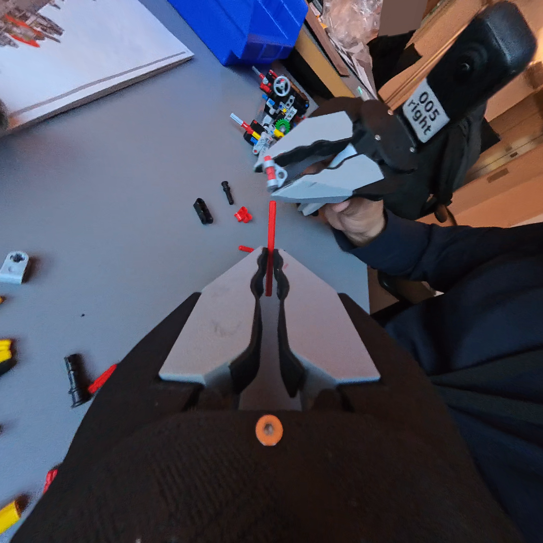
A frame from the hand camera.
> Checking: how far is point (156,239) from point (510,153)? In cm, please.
636.0 cm
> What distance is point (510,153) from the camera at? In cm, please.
416.9 cm
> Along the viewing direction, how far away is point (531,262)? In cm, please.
26.6 cm
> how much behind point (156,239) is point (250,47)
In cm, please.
15.4 cm
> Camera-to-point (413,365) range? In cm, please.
6.8 cm
